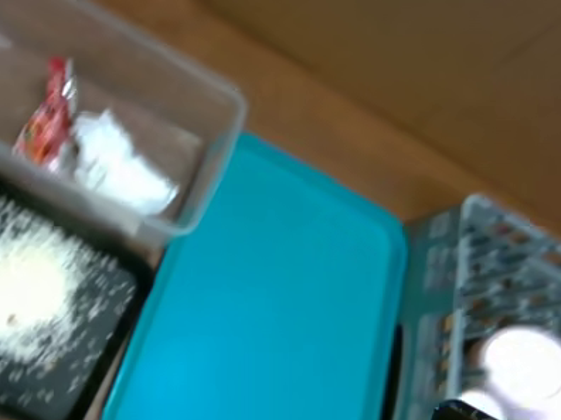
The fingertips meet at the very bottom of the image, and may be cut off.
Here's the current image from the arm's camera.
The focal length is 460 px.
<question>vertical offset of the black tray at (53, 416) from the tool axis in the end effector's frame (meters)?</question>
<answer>down 0.250</answer>
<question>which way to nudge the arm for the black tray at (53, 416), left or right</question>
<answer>left</answer>
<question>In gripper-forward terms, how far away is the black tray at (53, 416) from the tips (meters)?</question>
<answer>0.246</answer>
